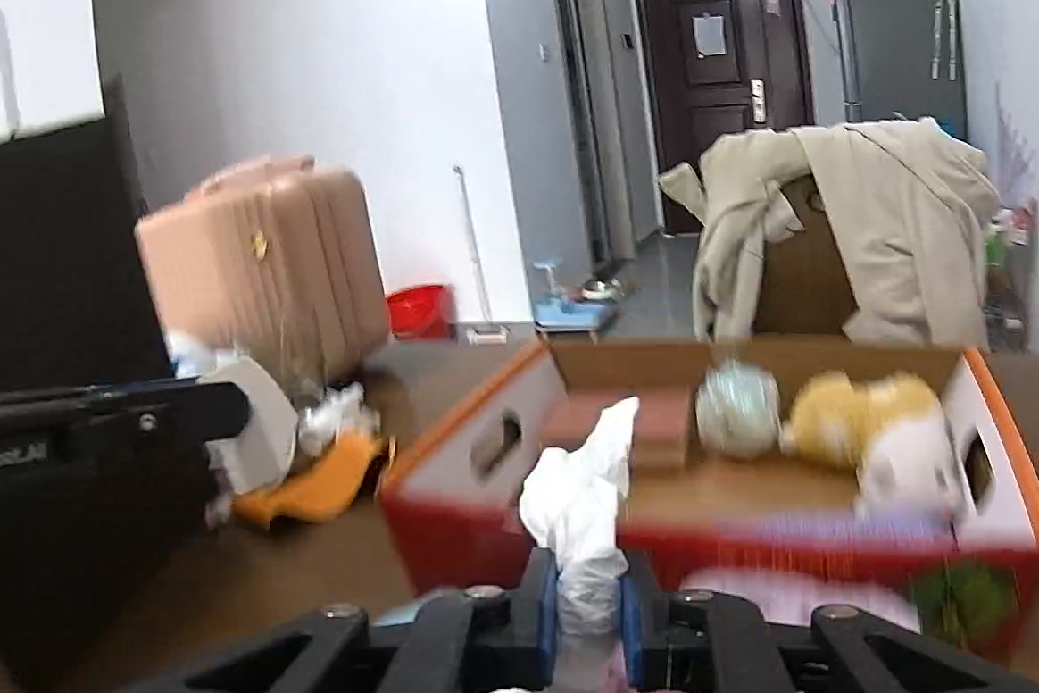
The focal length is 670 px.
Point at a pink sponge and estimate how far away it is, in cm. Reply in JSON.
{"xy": [660, 417], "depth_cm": 45.5}
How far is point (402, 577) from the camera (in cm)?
38.0
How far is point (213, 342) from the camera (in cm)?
63.3
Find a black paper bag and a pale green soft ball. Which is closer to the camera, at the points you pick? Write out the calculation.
Black paper bag: at (23, 318), depth ≈ 30.0 cm
Pale green soft ball: at (737, 398), depth ≈ 42.3 cm
Depths: 30.0 < 42.3
Answer: black paper bag
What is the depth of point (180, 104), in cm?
314.4
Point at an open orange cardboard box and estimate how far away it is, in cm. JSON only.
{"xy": [443, 461], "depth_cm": 38.5}
